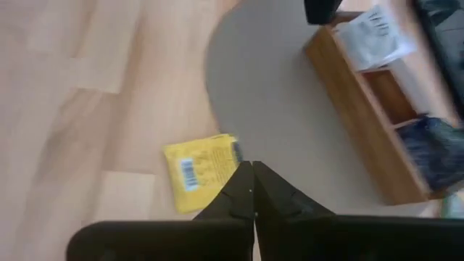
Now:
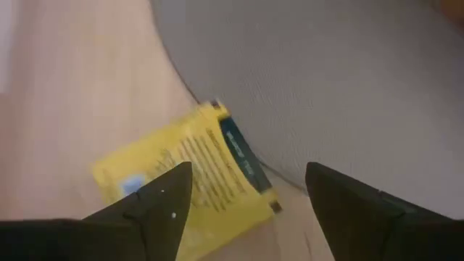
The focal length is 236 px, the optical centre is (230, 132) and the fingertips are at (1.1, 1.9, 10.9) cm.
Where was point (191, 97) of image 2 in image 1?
[218, 128]
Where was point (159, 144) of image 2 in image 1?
[202, 147]
